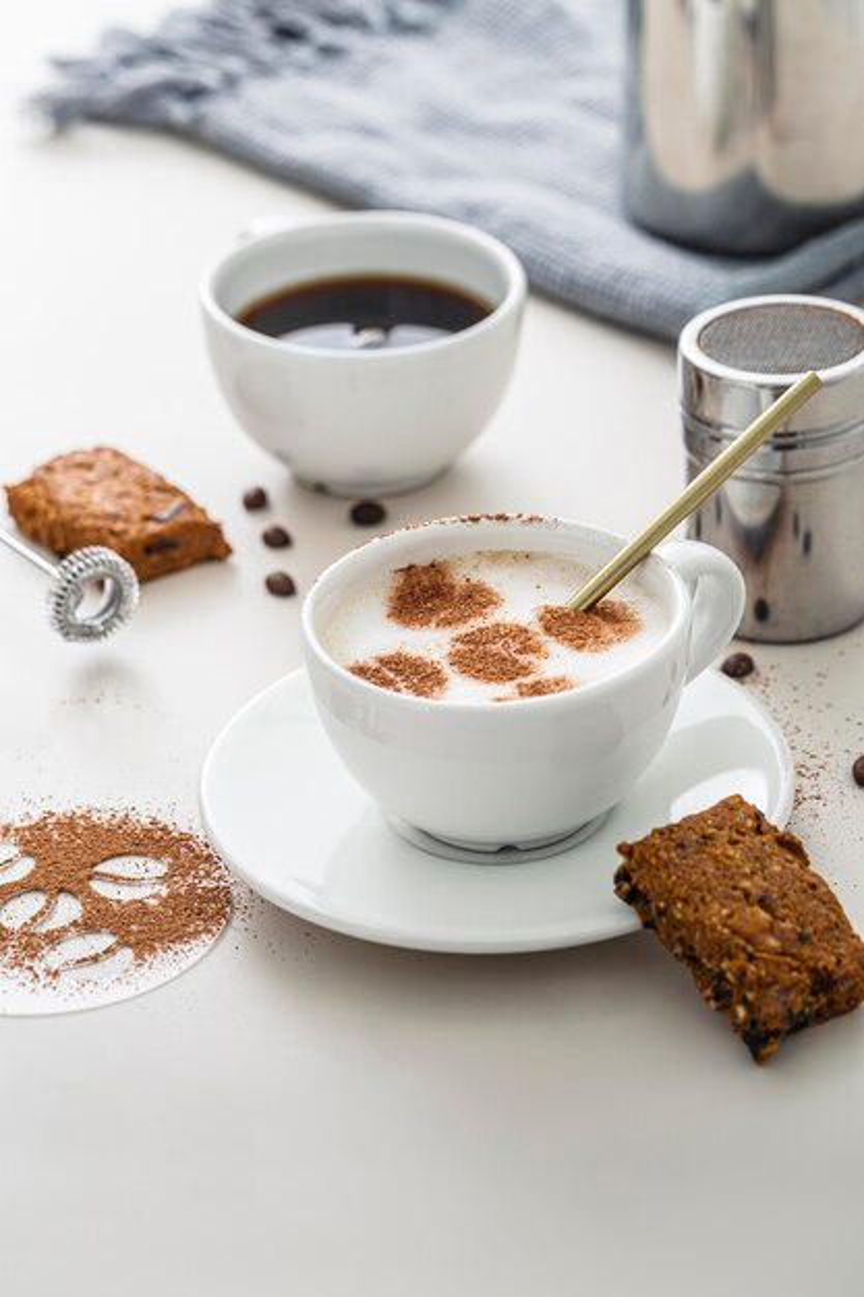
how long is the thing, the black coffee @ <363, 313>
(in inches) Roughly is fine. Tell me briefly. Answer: The actual length of the black coffee @ <363, 313> is close to 3 inches.
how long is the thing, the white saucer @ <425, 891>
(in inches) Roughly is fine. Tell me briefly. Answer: The actual length of the white saucer @ <425, 891> is close to 6 inches.
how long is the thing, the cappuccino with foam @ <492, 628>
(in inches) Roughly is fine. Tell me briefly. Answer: The actual length of the cappuccino with foam @ <492, 628> is close to 4 inches.
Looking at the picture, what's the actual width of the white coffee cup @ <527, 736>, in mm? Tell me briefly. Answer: The real width of the white coffee cup @ <527, 736> is roughly 106 millimetres.
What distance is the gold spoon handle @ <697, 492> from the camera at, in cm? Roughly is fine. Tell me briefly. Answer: Along the camera's viewing axis, the gold spoon handle @ <697, 492> is 83 centimetres out.
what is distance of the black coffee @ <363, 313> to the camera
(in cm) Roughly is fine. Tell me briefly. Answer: Seen from the camera, the black coffee @ <363, 313> lies at a depth of 104 centimetres.
